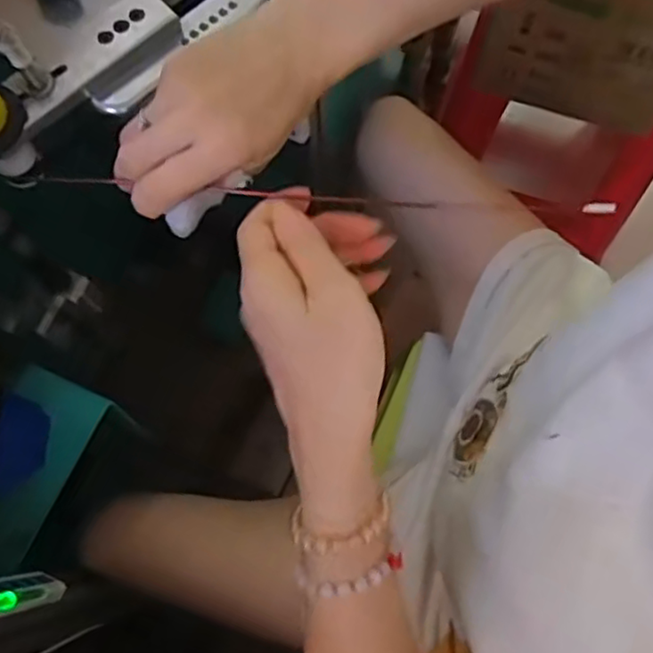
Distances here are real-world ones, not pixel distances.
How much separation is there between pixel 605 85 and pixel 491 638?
0.613 meters

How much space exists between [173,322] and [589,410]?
788mm

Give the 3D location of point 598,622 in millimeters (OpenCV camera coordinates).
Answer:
(118, 128, 263)

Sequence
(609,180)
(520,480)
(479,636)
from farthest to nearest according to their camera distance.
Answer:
(609,180) > (520,480) > (479,636)

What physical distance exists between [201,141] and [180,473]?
83.0cm

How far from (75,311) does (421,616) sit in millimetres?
392

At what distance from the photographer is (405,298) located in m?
0.997

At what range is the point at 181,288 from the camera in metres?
1.018

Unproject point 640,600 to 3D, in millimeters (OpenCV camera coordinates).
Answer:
(129, 113, 251)

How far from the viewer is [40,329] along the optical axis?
0.538m

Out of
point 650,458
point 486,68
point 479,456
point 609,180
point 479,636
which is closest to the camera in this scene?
point 650,458

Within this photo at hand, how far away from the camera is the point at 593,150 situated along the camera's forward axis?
4.192ft

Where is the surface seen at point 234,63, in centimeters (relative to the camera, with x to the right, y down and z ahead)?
(-4.7, -13.3, 33.2)

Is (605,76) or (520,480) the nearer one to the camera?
(520,480)

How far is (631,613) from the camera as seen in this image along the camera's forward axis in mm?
251

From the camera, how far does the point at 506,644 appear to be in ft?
0.989

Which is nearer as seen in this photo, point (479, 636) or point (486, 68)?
point (479, 636)

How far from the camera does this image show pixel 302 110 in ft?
1.167

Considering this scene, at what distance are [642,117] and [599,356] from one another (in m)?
0.483

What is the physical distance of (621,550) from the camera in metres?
0.276

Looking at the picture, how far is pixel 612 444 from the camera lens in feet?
1.029

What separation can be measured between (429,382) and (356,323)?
38.9 centimetres

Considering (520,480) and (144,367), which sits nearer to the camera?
(520,480)
